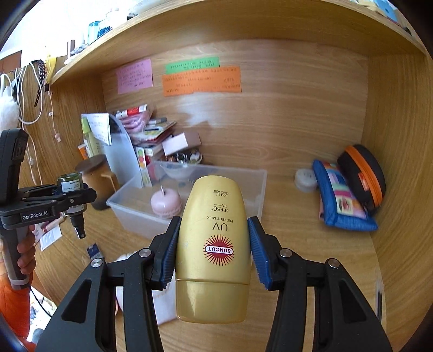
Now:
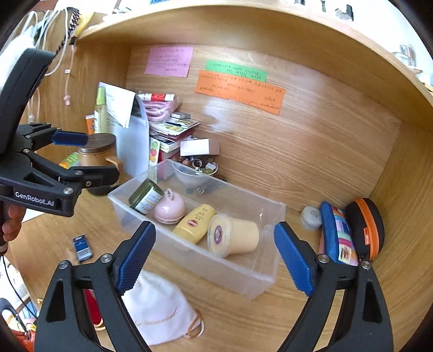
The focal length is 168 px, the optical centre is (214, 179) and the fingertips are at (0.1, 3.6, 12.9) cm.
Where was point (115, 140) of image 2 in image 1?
[105, 158]
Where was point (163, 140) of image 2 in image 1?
[146, 146]
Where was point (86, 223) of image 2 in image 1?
[96, 234]
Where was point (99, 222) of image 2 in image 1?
[107, 230]
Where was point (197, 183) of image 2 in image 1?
[187, 175]
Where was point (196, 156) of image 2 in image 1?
[179, 151]
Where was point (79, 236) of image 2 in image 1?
[91, 245]
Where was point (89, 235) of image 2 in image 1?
[100, 242]
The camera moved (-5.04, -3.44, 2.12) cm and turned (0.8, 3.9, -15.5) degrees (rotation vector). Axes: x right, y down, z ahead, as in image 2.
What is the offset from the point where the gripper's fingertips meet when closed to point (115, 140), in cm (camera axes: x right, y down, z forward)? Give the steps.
In image 1: (105, 158)
Lens distortion: too large to triangulate
Depth by eye ≈ 27.6 cm
Right of the camera ≈ -19.2 cm
Down from the camera ≈ -7.6 cm
Offset = (right, down, depth) - fingertips = (-19.2, -7.6, 27.6) - (0.1, 3.6, 12.9) = (-19.3, -11.2, 14.7) cm
Is that point where the fingertips would close? no
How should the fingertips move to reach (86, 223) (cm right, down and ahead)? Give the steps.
In image 1: (96, 234)
Lens distortion: too large to triangulate
Depth by eye ≈ 22.8 cm
Right of the camera ≈ -22.9 cm
Down from the camera ≈ 7.8 cm
Offset = (right, down, depth) - fingertips = (-22.9, 7.8, 22.8) - (0.1, 3.6, 12.9) = (-23.0, 4.2, 9.9) cm
Is that point where the fingertips would close? no
